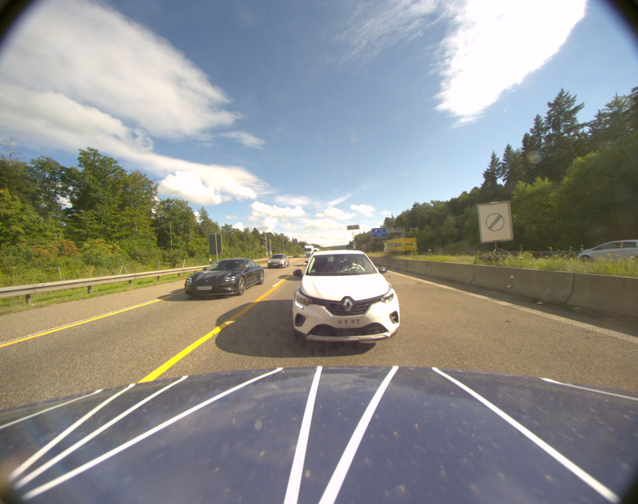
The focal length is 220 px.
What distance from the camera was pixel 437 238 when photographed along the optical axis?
5609 cm

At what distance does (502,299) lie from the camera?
708 cm

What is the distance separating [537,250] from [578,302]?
106ft

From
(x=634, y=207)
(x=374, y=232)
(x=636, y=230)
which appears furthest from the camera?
(x=374, y=232)

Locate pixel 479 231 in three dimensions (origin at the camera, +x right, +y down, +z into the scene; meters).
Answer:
(6.65, -0.94, 9.37)

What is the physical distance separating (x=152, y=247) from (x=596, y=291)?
3272 centimetres

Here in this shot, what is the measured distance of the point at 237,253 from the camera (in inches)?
1782

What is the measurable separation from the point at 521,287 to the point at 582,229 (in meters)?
30.0

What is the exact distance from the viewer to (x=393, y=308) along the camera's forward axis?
353 centimetres

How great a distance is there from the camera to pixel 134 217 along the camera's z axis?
53878 mm

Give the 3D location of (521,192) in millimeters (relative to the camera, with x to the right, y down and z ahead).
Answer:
(27588, -8546, 30720)

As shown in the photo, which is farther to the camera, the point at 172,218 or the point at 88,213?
the point at 172,218

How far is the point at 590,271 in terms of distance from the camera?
207 inches

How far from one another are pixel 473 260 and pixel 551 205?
2693 cm

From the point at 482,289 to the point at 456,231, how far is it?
4875 centimetres

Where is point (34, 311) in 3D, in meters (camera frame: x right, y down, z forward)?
(-9.36, 1.86, 7.34)

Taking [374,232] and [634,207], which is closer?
[634,207]

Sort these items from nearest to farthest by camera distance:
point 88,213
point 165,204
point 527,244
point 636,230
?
point 636,230, point 527,244, point 88,213, point 165,204

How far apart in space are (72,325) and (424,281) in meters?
12.8

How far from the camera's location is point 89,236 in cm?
4978

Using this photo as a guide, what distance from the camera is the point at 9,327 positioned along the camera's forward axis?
577cm

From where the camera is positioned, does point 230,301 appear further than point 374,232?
No

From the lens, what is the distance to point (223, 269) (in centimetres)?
1042
